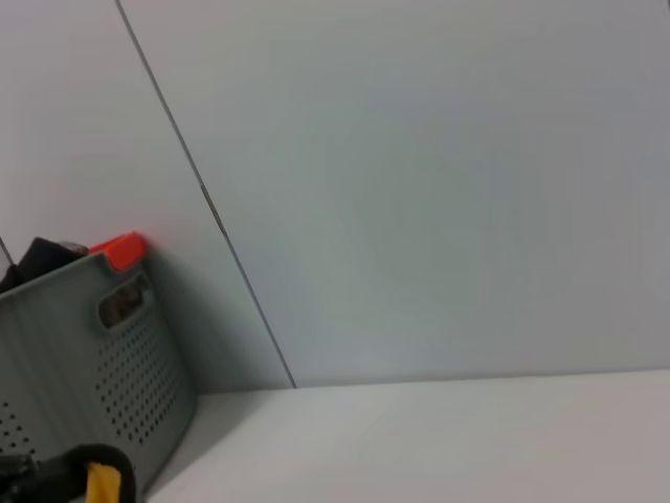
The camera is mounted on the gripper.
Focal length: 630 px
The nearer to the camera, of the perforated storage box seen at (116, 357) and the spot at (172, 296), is the perforated storage box seen at (116, 357).
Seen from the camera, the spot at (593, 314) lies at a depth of 0.447m.
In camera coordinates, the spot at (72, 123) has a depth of 0.647m.
